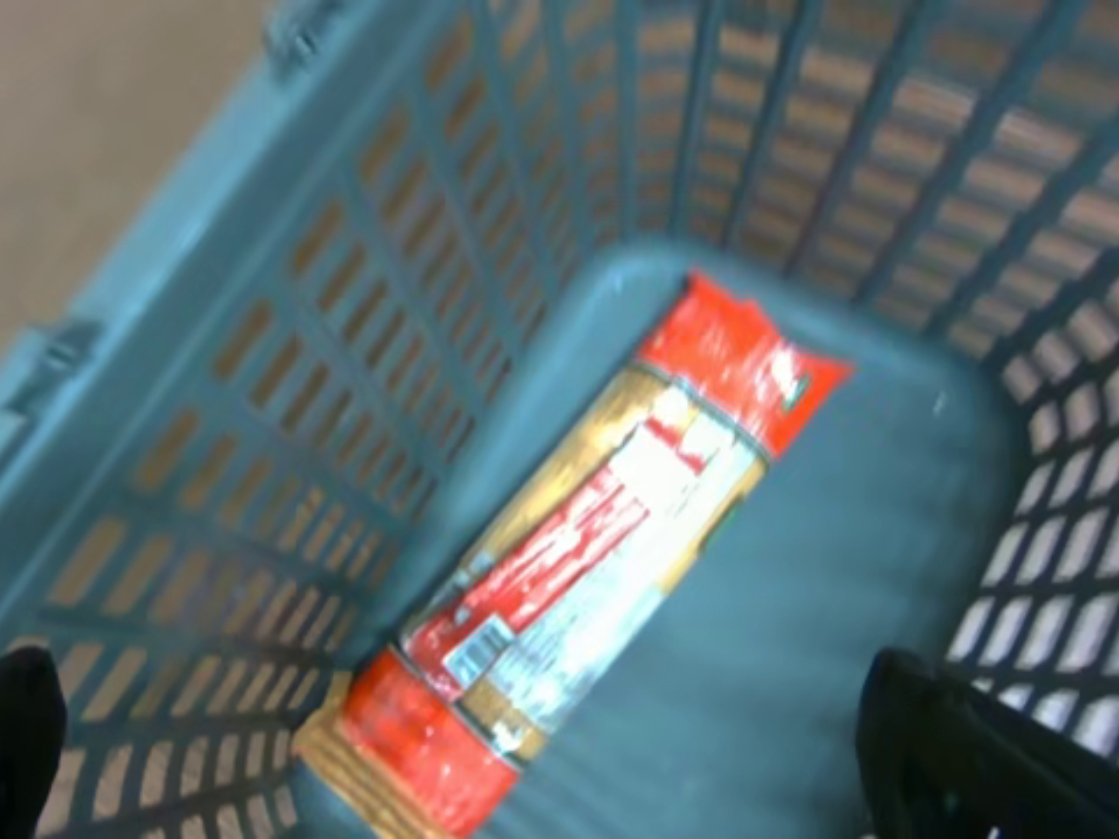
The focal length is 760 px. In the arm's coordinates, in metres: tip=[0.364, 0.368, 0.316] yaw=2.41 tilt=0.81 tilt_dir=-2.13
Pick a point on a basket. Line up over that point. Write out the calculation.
Basket: pixel (229, 457)
Going straight down, the gripper lands at: (545, 693)
Gap right in the image ≈ -0.086 m
Gap up in the image ≈ 0.068 m
Image right, in the arm's axes = (cos(yaw), sin(yaw)) = (cos(2.41), sin(2.41)) = (-0.744, 0.668)
Image up, in the arm's axes = (-sin(yaw), cos(yaw)) = (-0.668, -0.744)
Move = gap right · image right + gap up · image up = -0.086 · (-0.744, 0.668) + 0.068 · (-0.668, -0.744) = (0.019, -0.108) m
Target = tip + move = (0.364, 0.368) + (0.019, -0.108) = (0.383, 0.260) m
Distance to move = √(0.019² + (-0.108)²) = 0.110 m
Lined up to begin with (within 0.02 m)? 0.110 ≥ 0.02, so no
